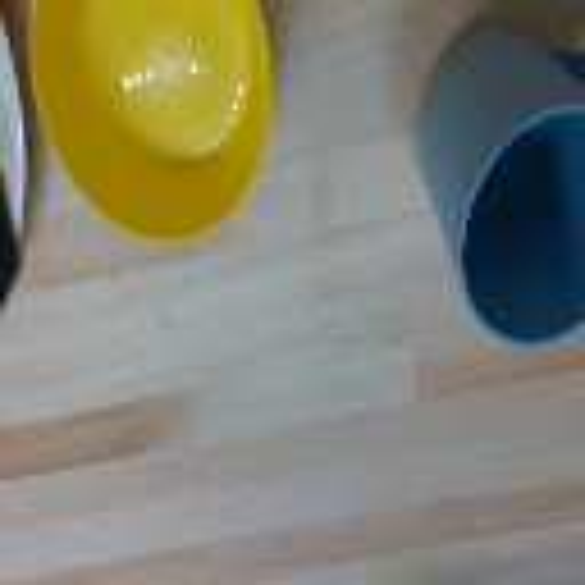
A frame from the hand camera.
(1) Work out whether pixel 537,459 or the yellow bowl at 157,102 is the more distant one.
Solution: pixel 537,459
(2) Estimate the camera's range to pixel 527,66. In cm, please. A rough figure will do. Just the number.
Solution: 23
(3) What's the z-distance of the blue cup from the camera? In cm, please. A rough figure will do. Just the number.
Solution: 29
